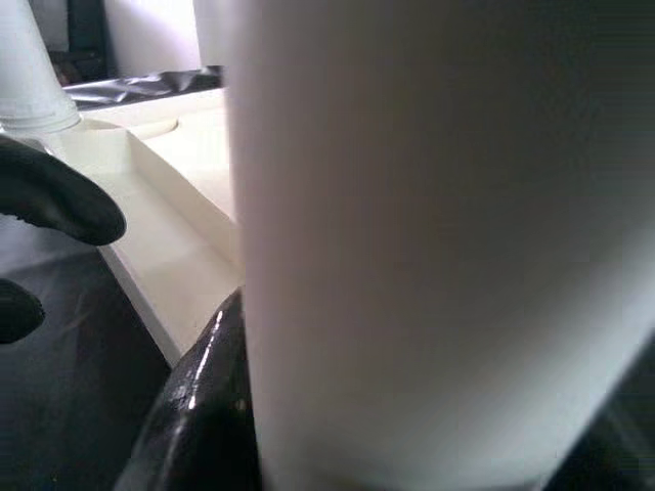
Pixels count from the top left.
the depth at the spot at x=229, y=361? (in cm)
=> 6.2
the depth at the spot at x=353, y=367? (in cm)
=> 5.4
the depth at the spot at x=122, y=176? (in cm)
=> 29.9
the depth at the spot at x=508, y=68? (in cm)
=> 3.6
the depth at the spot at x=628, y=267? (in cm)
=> 4.6
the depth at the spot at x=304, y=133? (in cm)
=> 4.2
